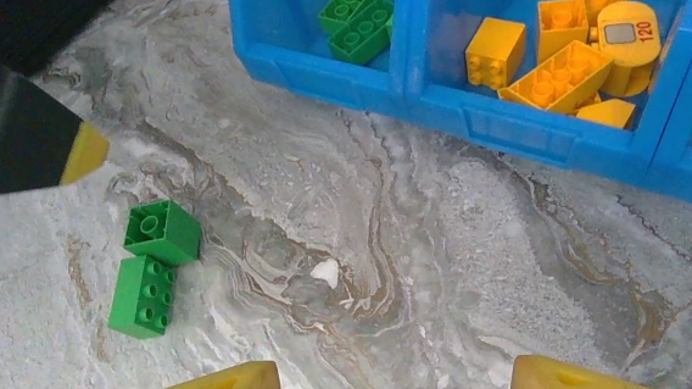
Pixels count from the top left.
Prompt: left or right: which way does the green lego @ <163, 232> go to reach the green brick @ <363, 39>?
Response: Right.

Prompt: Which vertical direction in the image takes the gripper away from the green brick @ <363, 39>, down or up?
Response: Down.

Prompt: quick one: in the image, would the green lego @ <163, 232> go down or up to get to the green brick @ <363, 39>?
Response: Up.

